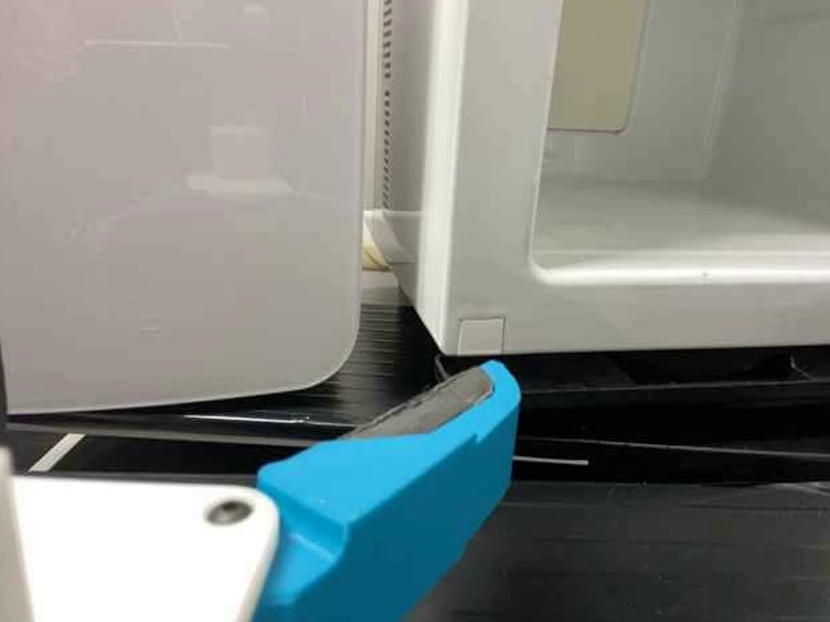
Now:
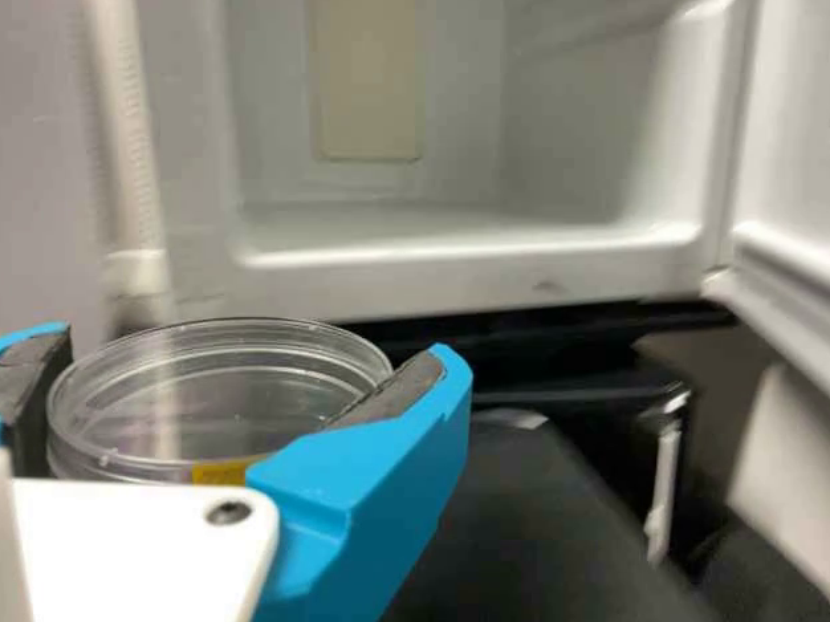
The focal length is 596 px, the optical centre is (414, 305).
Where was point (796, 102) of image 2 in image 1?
out of view
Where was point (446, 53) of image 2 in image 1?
[673, 11]
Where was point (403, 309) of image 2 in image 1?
[699, 338]
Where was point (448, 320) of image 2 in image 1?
[744, 351]
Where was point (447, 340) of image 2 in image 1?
[746, 377]
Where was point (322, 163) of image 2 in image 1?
hidden
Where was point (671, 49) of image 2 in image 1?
out of view
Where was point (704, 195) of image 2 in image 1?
out of view
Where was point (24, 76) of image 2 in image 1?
[319, 51]
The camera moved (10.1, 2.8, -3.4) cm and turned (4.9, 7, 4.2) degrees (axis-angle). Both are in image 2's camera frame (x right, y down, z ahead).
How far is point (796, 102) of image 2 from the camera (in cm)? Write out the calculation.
In image 1: out of view, so can't triangulate
Estimated depth ≈ 29.7 cm
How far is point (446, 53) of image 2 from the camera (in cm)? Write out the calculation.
In image 1: (673, 11)
Lens distortion: small
With the camera's turn undone = (673, 11) rotated by (-4.9, -7, -4.2) degrees = (564, 68)
Shift in x = 564 − 446 = 118 px
Pixels from centre = 564 − 414 = 150 px
Depth = (focal length × move right − pixels from centre × move ahead) / shift = (596 × 10.1 − 150 × (-3.4)) / 118 = (6019.6 − (-510)) / 118 = 6529.6 / 118 = 55.3 cm
